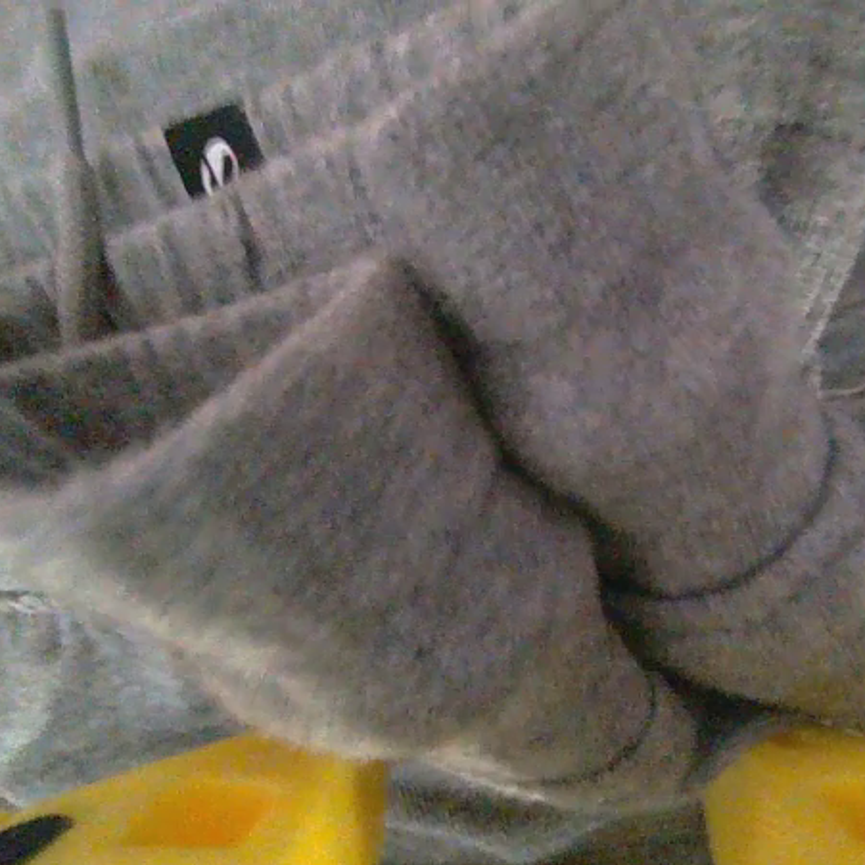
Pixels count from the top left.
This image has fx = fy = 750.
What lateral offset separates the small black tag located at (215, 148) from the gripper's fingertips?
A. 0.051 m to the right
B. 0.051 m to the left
B
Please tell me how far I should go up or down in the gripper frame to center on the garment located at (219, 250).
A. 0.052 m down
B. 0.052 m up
B
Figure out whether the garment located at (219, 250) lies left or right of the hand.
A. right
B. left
B
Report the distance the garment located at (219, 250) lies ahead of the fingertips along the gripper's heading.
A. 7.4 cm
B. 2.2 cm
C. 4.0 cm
C
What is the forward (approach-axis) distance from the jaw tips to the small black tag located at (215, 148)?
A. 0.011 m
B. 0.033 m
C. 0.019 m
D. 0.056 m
D
